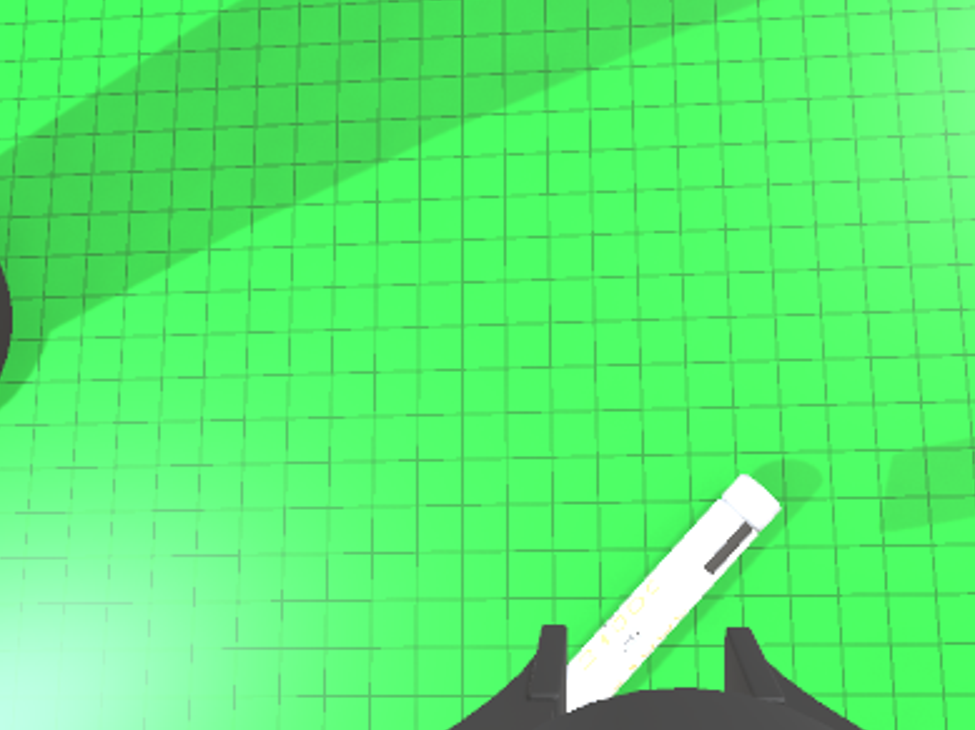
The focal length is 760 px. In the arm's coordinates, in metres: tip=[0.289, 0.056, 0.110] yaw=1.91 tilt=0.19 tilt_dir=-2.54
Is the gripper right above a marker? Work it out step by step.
Marker: pixel (670, 593)
Spot straight below the gripper: (643, 614)
Offset right in the picture ≈ 0.007 m
Offset up in the picture ≈ 0.006 m
Picture right, in the arm's axes = (cos(yaw), sin(yaw)) = (cos(1.91), sin(1.91)) = (-0.333, 0.943)
Picture up, in the arm's axes = (-sin(yaw), cos(yaw)) = (-0.943, -0.333)
Move = offset right × picture right + offset up × picture up = 0.007 × (-0.333, 0.943) + 0.006 × (-0.943, -0.333) = (-0.008, 0.005) m
Goal = tip + move = (0.289, 0.056) + (-0.008, 0.005) = (0.281, 0.061) m
Length of the move = √((-0.008)² + 0.005²) = 0.009 m
Lined up (within 0.02 m)? 0.009 < 0.02, so yes
